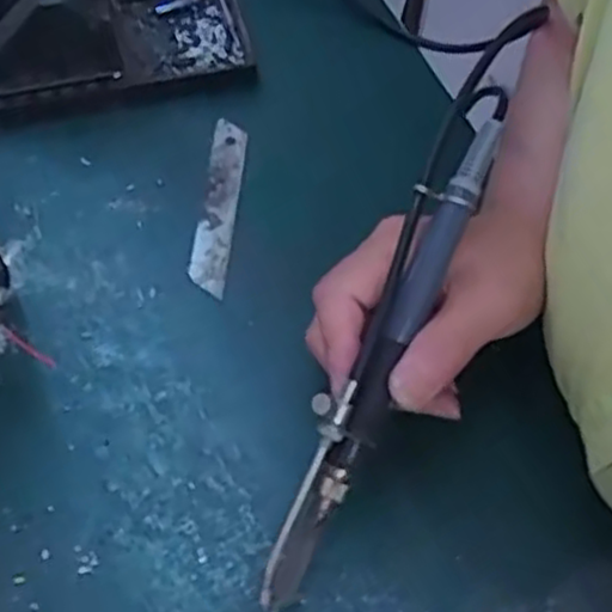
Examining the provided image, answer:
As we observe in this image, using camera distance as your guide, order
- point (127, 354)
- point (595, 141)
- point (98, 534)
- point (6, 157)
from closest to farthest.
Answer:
point (595, 141) → point (98, 534) → point (127, 354) → point (6, 157)

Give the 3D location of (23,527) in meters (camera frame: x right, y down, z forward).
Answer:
(-0.118, 0.092, 0.350)

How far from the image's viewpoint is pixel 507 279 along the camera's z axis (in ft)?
1.12

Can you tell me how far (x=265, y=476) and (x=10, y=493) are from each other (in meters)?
0.11

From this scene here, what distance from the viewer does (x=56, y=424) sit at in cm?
37.1

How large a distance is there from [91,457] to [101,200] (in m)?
0.13

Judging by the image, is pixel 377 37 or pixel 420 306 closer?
pixel 420 306

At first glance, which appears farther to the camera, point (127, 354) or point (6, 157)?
point (6, 157)

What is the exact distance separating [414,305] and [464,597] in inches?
4.80

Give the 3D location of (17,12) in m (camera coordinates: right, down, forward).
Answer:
(-0.141, -0.143, 0.397)

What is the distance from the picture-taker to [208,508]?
35.9cm

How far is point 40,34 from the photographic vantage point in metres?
0.40

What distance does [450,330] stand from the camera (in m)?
0.33

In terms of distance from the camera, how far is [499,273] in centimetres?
34.0

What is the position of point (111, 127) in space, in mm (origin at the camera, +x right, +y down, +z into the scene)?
(-103, -95, 437)

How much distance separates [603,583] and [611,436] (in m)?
0.08

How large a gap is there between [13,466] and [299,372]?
0.429 ft

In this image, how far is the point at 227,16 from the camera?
468 mm

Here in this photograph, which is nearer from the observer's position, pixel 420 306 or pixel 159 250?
pixel 420 306

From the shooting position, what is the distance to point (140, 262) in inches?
16.02

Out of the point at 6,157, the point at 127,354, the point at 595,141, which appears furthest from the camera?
the point at 6,157

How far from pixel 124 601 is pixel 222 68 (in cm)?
27.5

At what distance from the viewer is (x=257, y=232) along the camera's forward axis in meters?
0.42
